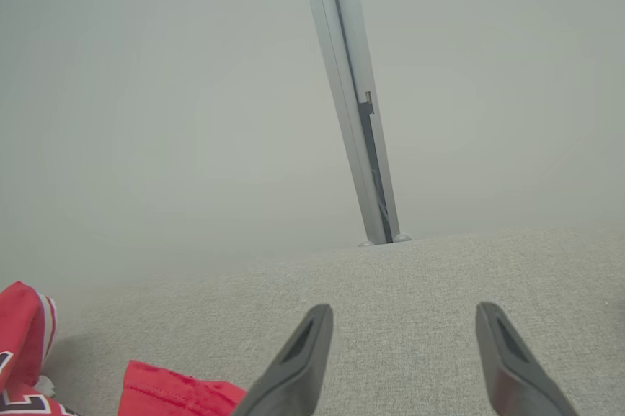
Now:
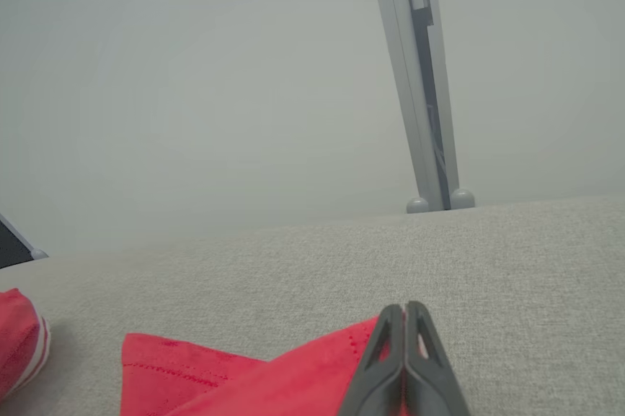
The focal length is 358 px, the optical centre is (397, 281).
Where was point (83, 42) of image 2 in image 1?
[76, 112]
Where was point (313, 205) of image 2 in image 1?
[276, 250]
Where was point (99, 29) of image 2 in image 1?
[93, 102]
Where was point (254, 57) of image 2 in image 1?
[231, 131]
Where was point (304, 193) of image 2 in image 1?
[269, 239]
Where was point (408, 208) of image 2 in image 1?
[359, 246]
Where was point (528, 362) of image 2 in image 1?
[433, 313]
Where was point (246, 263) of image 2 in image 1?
[239, 281]
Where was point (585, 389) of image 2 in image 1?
[463, 321]
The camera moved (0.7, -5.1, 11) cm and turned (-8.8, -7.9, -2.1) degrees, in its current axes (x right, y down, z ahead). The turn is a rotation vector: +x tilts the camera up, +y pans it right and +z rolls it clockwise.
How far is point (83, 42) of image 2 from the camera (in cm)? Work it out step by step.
In image 1: (76, 112)
Lens distortion: too large to triangulate
Depth by eye ≈ 52.1 cm
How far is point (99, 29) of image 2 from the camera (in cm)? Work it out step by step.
In image 1: (93, 102)
Lens distortion: too large to triangulate
Depth by eye ≈ 50.5 cm
